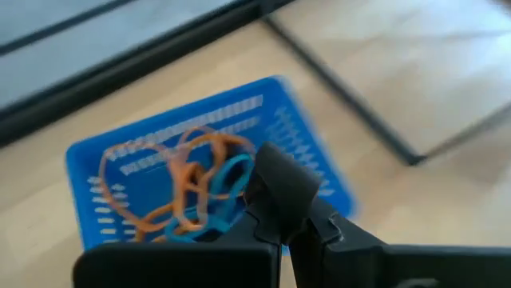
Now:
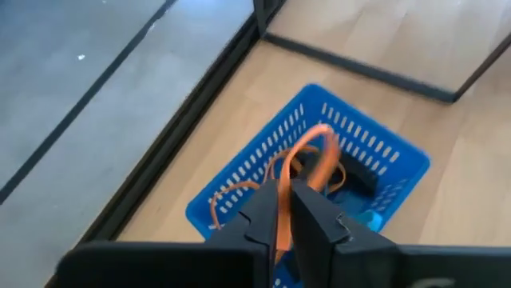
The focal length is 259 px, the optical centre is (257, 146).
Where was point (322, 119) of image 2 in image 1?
[275, 121]
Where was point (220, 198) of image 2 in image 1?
[126, 152]
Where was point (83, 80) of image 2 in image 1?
out of view
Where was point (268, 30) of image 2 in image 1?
[274, 13]
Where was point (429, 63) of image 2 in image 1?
[410, 118]
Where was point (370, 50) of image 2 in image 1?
[362, 79]
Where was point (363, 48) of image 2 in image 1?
[356, 74]
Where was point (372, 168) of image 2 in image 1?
hidden
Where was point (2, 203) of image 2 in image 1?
out of view
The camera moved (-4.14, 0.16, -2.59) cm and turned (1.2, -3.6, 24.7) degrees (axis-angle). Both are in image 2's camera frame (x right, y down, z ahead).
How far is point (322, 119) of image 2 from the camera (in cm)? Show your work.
Same point in image 1: (275, 121)
Lens distortion: small
Corrected for the turn = (275, 121) rotated by (-1.2, 3.6, -24.7) degrees = (280, 117)
Parallax in x = 280 - 322 = -42 px
Pixels from centre = 280 - 257 = 23 px
Depth = (focal length × move right - pixels from centre × move ahead) / parallax = (259 × (-4.14) - 23 × (-2.59)) / (-42) = (-1072.26 - (-59.57)) / (-42) = -1012.69 / (-42) = 24.1 cm
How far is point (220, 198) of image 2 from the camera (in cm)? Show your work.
Same point in image 1: (126, 152)
Lens distortion: small
Corrected for the turn = (126, 152) rotated by (-1.2, 3.6, -24.7) degrees = (160, 206)
Parallax in x = 160 - 220 = -60 px
Pixels from centre = 160 - 257 = -97 px
Depth = (focal length × move right - pixels from centre × move ahead) / parallax = (259 × (-4.14) - (-97) × (-2.59)) / (-60) = (-1072.26 - 251.23) / (-60) = -1323.49 / (-60) = 22.1 cm
